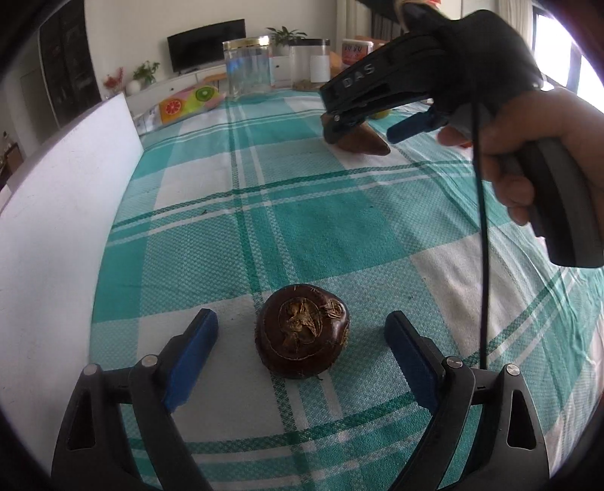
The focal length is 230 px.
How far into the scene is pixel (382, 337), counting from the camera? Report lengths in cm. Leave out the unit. 10.9
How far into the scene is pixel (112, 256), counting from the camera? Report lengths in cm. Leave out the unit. 14.4
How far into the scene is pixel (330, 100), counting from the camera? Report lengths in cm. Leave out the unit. 11.9
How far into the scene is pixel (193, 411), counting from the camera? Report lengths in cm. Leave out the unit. 8.5
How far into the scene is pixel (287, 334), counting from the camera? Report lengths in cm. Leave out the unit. 9.0
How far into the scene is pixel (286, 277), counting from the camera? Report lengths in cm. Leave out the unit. 13.2
